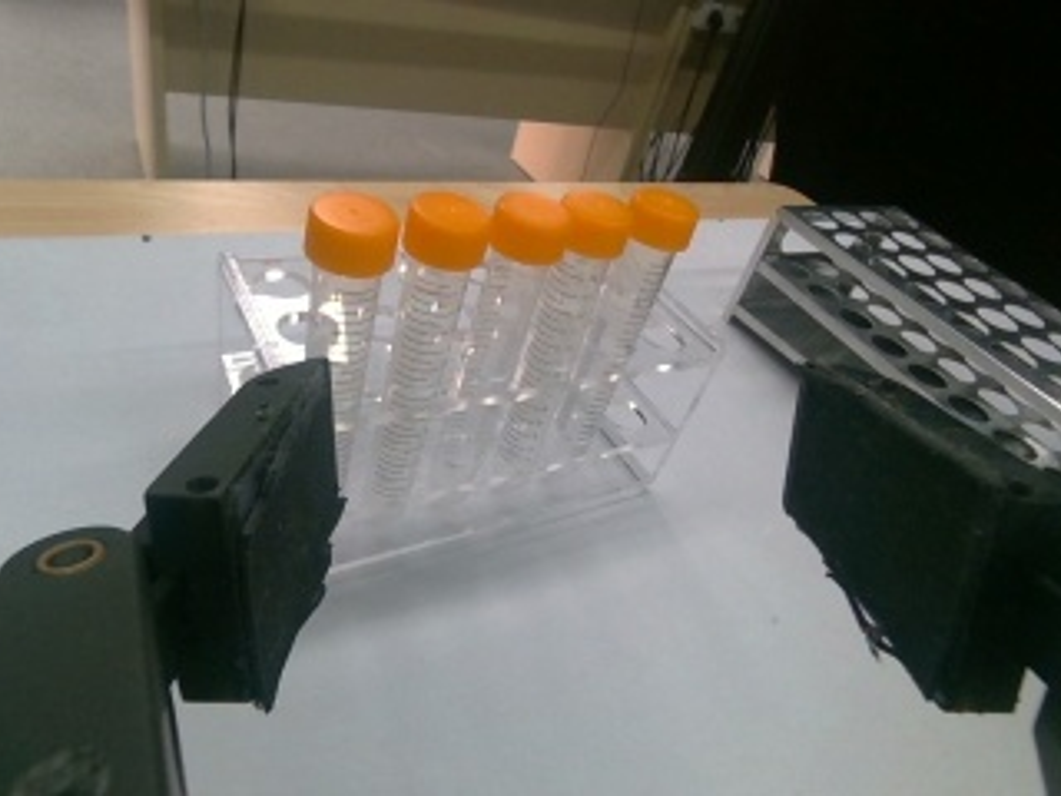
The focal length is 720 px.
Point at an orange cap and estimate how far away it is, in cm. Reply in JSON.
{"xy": [353, 223], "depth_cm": 16.0}
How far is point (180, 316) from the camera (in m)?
0.312
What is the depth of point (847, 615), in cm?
26.8
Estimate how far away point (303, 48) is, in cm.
140.2
